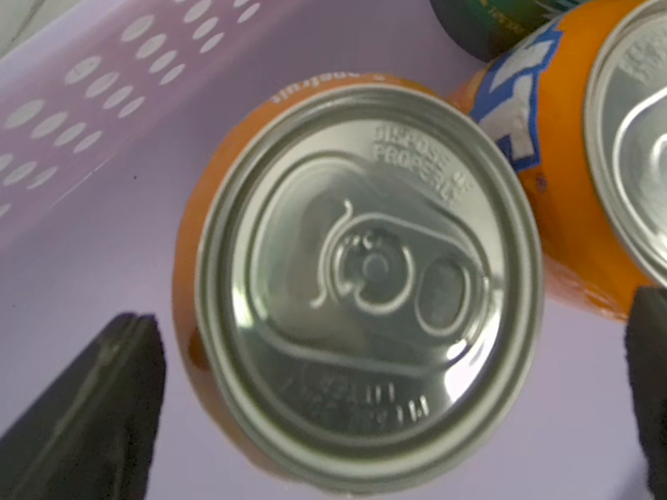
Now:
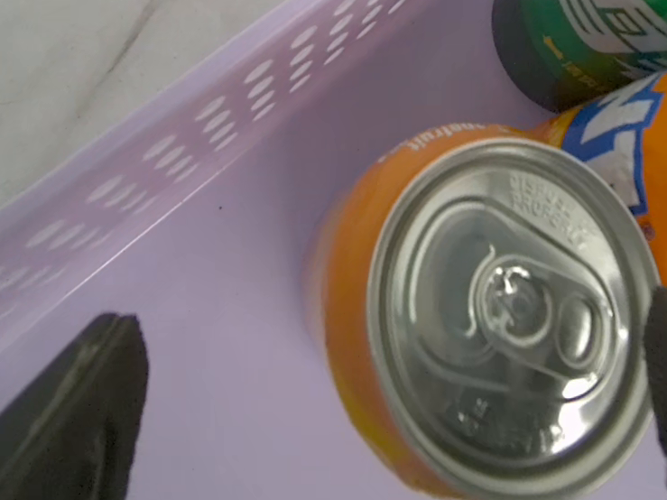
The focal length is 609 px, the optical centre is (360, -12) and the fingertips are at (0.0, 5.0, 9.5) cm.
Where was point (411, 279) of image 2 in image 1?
[254, 247]
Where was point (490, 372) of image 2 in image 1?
[339, 344]
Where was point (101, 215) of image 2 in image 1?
out of view
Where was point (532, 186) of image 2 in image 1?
[401, 137]
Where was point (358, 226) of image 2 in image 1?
[203, 191]
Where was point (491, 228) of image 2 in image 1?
[348, 186]
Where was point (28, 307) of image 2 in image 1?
out of view
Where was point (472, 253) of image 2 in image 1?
[325, 214]
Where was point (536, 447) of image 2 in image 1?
[395, 422]
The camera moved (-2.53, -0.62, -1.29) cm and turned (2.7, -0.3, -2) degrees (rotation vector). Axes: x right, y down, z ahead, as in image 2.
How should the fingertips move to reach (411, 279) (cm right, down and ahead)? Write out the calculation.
Same point in image 1: (254, 247)
Lens distortion: small
With the camera's turn undone = (254, 247) rotated by (-2.7, 0.3, 2) degrees = (245, 277)
Disparity in x = 245 - 411 = -166 px
Pixels from centre = 245 - 360 = -115 px
Depth = (focal length · move right - pixels from centre · move ahead) / disparity = (609 · (-2.53) - (-115) · (-1.29)) / (-166) = (-1540.77 - 148.35) / (-166) = -1689.12 / (-166) = 10.2 cm
Right of the camera ≈ 0.8 cm
Down from the camera ≈ 4.6 cm
Offset = (right, down, depth) - fingertips = (0.8, 4.6, 10.2) - (0.0, 5.0, 9.5) = (0.8, -0.4, 0.7) cm
Between the fingers? maybe
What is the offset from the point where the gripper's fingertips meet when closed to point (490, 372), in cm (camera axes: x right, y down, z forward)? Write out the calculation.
Same point in image 1: (339, 344)
Lens distortion: small
With the camera's turn undone = (339, 344) rotated by (-2.7, 0.3, 2) degrees = (328, 383)
Disparity in x = 328 - 490 = -162 px
Pixels from centre = 328 - 360 = -32 px
Depth = (focal length · move right - pixels from centre · move ahead) / disparity = (609 · (-2.53) - (-32) · (-1.29)) / (-162) = (-1540.77 - 41.28) / (-162) = -1582.05 / (-162) = 9.8 cm
Right of the camera ≈ 2.1 cm
Down from the camera ≈ 5.8 cm
Offset = (right, down, depth) - fingertips = (2.1, 5.8, 9.8) - (0.0, 5.0, 9.5) = (2.1, 0.8, 0.3) cm
Between the fingers? maybe
